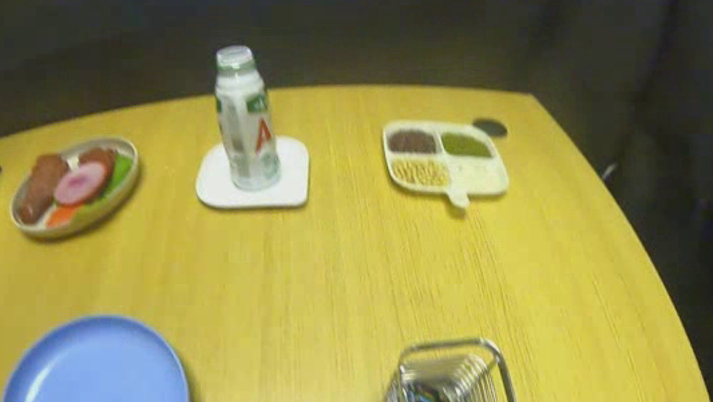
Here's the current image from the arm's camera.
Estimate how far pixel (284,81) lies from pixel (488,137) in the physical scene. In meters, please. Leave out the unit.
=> 0.357
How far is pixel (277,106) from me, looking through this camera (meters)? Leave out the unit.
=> 0.705
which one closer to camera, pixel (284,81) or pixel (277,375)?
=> pixel (277,375)
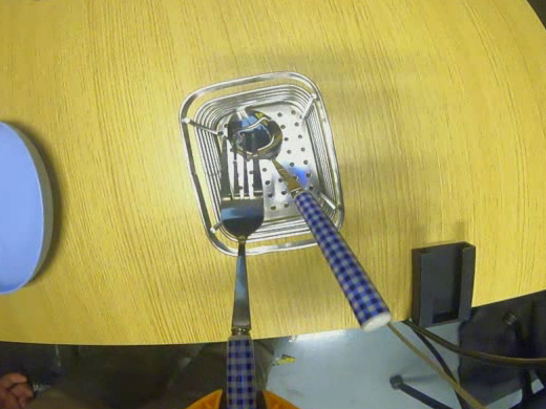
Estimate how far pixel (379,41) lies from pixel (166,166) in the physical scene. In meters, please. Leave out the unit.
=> 0.221
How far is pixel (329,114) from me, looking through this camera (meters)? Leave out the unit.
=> 0.268
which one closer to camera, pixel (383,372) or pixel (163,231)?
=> pixel (163,231)
